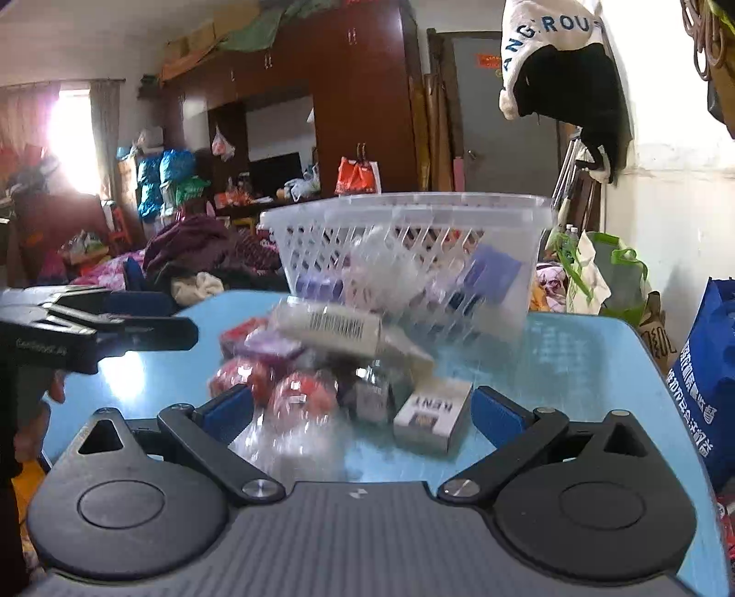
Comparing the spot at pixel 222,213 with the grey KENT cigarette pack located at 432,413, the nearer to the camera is the grey KENT cigarette pack located at 432,413.
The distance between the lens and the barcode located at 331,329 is 22 cm.
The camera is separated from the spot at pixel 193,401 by 25 cm.
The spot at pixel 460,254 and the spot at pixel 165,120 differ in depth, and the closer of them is the spot at pixel 460,254.
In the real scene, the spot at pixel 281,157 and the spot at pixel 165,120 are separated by 152 cm, point to point.
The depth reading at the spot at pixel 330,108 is 226 cm.
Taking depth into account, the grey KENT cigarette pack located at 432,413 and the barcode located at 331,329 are 8 cm apart.
